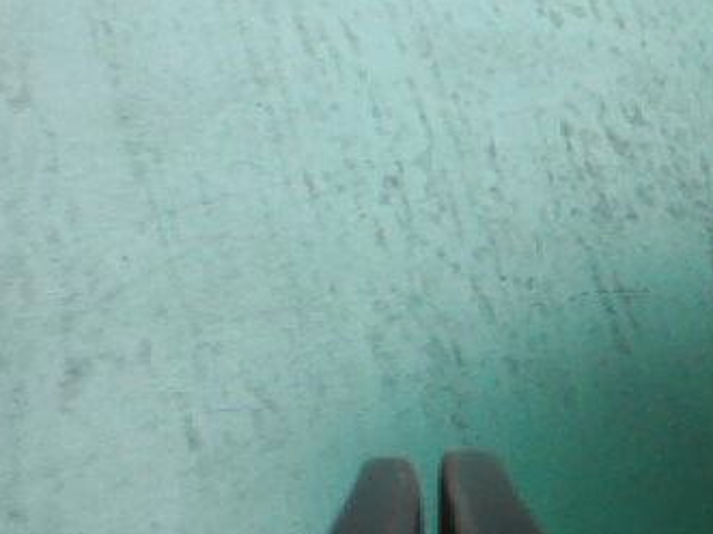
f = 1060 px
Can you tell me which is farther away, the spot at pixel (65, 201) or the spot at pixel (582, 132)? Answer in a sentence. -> I'd go with the spot at pixel (582, 132).
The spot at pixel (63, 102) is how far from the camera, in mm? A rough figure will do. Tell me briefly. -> Close to 301 millimetres.
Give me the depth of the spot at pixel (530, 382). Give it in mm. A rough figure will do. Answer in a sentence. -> Its depth is about 318 millimetres.
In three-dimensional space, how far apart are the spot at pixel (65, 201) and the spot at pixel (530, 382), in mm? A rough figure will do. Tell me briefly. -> Straight line: 143 millimetres.
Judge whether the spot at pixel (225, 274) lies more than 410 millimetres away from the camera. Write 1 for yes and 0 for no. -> 0
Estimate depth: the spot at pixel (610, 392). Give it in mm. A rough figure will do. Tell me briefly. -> Roughly 327 millimetres from the viewpoint.
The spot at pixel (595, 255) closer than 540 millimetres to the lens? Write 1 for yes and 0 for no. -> 1
